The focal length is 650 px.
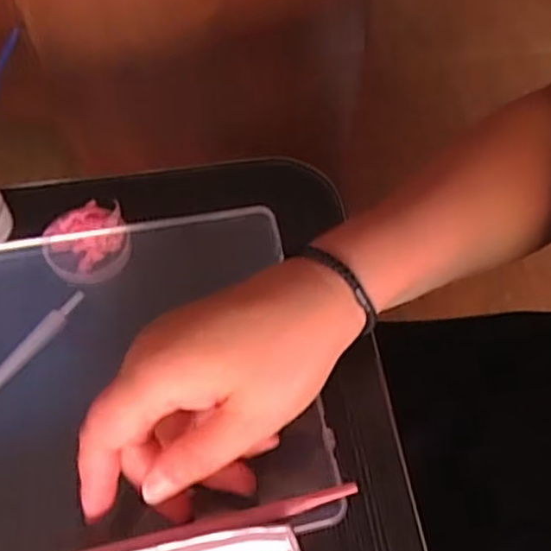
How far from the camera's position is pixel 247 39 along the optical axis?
727 millimetres

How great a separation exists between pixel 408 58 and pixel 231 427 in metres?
1.158

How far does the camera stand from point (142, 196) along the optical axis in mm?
471

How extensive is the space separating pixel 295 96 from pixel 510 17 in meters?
0.929

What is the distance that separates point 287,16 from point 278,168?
1.007ft

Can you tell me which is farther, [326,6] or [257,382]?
[326,6]

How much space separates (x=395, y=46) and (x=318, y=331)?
1.109 metres

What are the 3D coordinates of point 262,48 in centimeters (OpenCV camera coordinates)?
(-1.3, -25.1, 73.9)

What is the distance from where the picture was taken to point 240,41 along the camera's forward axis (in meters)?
0.729

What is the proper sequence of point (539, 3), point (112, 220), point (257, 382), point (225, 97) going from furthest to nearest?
point (539, 3), point (225, 97), point (112, 220), point (257, 382)

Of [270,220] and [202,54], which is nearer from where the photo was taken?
[270,220]

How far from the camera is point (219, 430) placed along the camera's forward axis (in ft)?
0.908

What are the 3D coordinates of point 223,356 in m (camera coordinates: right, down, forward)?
(-0.022, 0.034, 0.274)

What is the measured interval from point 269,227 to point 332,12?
385 millimetres

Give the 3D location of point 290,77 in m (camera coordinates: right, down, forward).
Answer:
(0.018, -0.232, 0.776)

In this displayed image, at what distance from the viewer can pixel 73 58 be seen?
72.7cm

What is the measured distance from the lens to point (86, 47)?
71.6 centimetres

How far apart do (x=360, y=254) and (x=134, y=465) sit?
0.145m

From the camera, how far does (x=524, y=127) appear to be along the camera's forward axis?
1.179 feet

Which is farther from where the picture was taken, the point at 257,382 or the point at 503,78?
the point at 503,78

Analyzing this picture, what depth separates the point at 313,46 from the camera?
0.743 meters

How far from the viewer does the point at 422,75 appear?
1.307 meters

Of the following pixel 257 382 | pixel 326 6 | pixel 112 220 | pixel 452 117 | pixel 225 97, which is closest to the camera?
pixel 257 382
